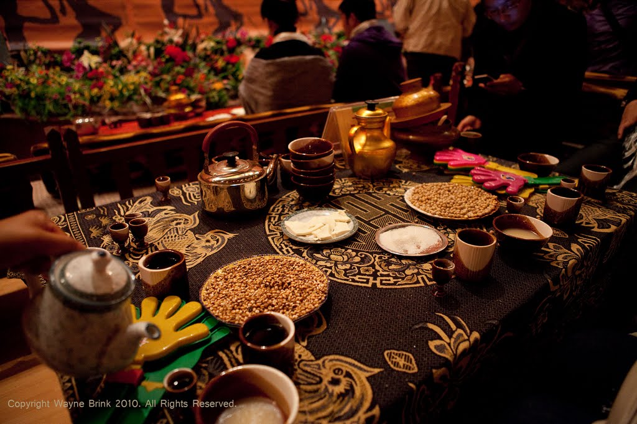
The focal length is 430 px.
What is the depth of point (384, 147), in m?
1.09
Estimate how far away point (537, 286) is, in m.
0.69
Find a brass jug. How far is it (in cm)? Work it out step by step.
Position in the image: (371, 143)
Opposite edges: (371, 101), (371, 178)
Size in pixels = 178 - 101 = 77 px
Real size: about 19.7 cm
Distance from the camera = focal length * real size / size in pixels = 430 * 19.7 / 77 = 110.0 cm
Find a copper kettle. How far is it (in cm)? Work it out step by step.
Position in the image: (234, 173)
Opposite edges: (230, 121), (237, 212)
Size in pixels = sqrt((237 - 230)^2 + (212 - 121)^2) = 91 px
Real size: about 19.3 cm
Distance from the camera = focal length * real size / size in pixels = 430 * 19.3 / 91 = 91.2 cm
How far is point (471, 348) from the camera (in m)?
0.58
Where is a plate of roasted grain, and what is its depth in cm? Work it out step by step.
Position in the image: (264, 289)
Opposite edges: (199, 294), (328, 283)
Size in pixels = sqrt((328 - 199)^2 + (294 - 283)^2) = 129 px
Real size: about 20.2 cm
Distance from the camera = focal length * real size / size in pixels = 430 * 20.2 / 129 = 67.3 cm
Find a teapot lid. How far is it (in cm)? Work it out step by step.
Position in the image: (91, 280)
Opposite edges: (50, 276), (134, 284)
Size in pixels = sqrt((134 - 50)^2 + (284 - 276)^2) = 84 px
Real size: about 8.9 cm
Distance from the camera = focal length * real size / size in pixels = 430 * 8.9 / 84 = 45.6 cm
